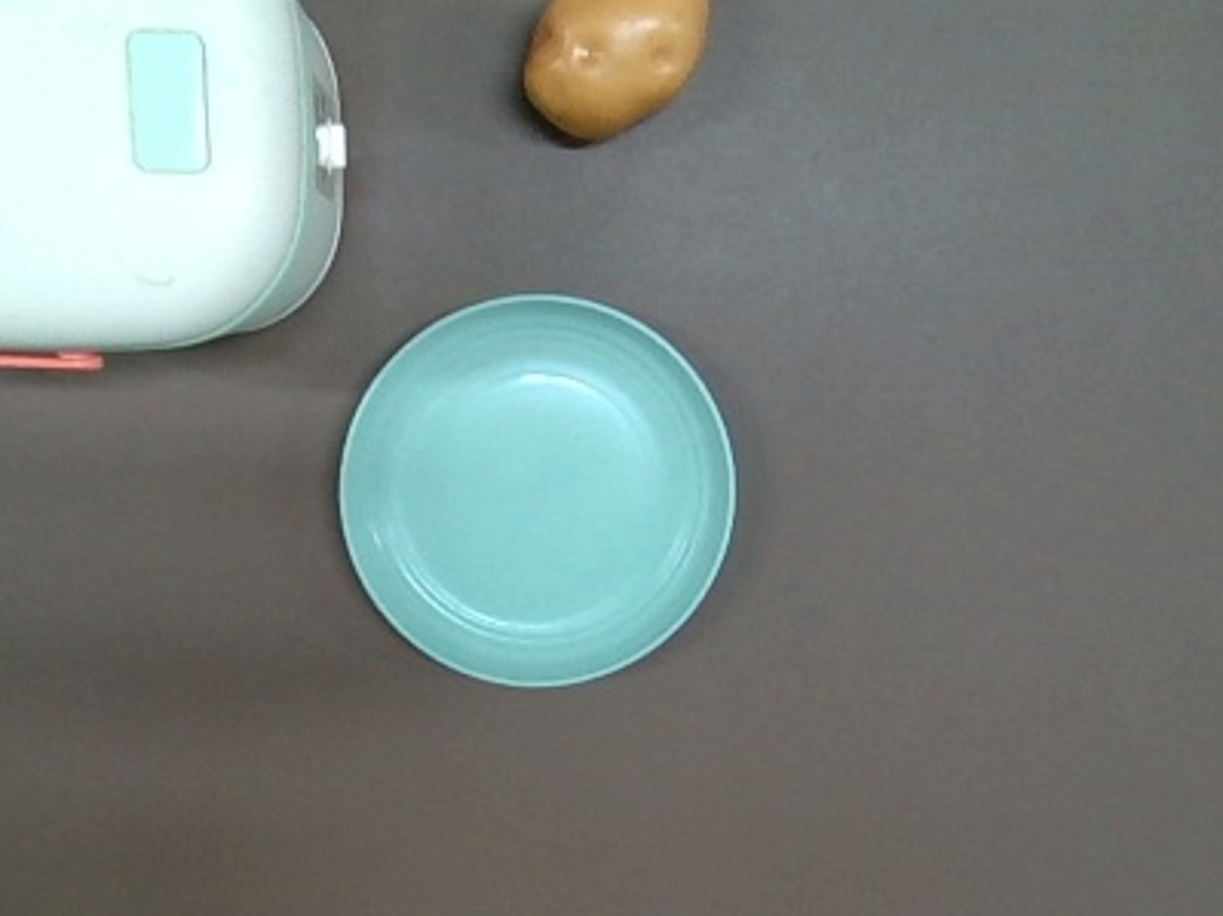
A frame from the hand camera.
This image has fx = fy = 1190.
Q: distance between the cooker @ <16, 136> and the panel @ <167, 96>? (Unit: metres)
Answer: 0.053
